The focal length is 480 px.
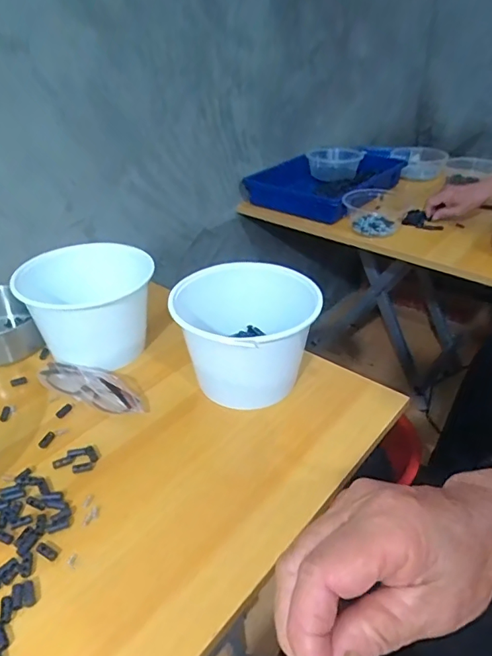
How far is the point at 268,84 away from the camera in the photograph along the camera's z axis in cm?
96.3

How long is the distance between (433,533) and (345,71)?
1.120 m

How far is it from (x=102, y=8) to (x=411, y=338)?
1.285 m

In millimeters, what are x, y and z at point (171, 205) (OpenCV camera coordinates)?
(-141, -231, 916)

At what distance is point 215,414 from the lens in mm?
540

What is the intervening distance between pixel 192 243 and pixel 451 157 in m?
0.599

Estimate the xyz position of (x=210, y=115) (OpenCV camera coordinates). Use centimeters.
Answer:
(-6.5, -38.9, 88.7)

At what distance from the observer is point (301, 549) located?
0.674 feet

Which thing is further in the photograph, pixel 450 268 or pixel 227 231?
pixel 227 231

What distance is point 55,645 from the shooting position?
350 millimetres

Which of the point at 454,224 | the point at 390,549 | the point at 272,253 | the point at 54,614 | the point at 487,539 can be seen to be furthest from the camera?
the point at 272,253

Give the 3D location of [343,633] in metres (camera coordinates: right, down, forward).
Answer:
(0.038, 0.120, 0.189)

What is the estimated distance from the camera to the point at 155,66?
0.755 m

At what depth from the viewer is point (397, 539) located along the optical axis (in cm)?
19.0

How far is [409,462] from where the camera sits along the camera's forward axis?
1.042 m

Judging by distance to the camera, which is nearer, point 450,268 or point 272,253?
point 450,268

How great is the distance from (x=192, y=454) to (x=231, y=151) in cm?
67.6

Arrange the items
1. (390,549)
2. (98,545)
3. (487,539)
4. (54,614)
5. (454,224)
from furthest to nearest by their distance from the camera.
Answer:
(454,224), (98,545), (54,614), (487,539), (390,549)

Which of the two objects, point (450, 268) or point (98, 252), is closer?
point (98, 252)

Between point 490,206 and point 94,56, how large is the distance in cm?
74.3

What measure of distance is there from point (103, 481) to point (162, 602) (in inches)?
5.14

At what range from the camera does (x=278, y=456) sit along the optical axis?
493mm

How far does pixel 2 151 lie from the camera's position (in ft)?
2.117
